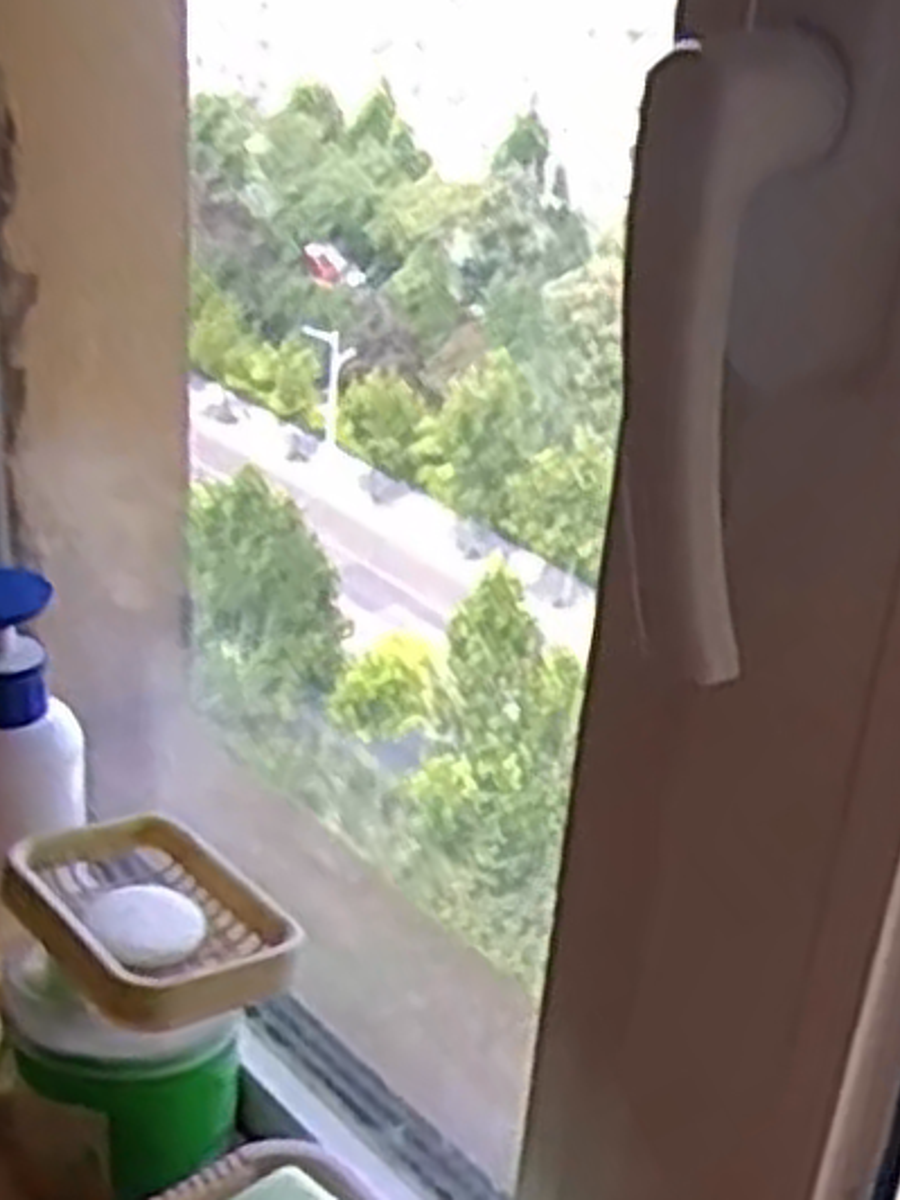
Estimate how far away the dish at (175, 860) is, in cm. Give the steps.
Endpoints: (49, 833), (244, 1009)
Physical size ≈ 10.6 cm
Size in the image = √((244 - 49)² + (1009 - 833)²) = 263 px
Focal length ≈ 1580 px
Distance = focal length · physical size / size in the image = 1580 · 10.6 / 263 = 63.7 cm
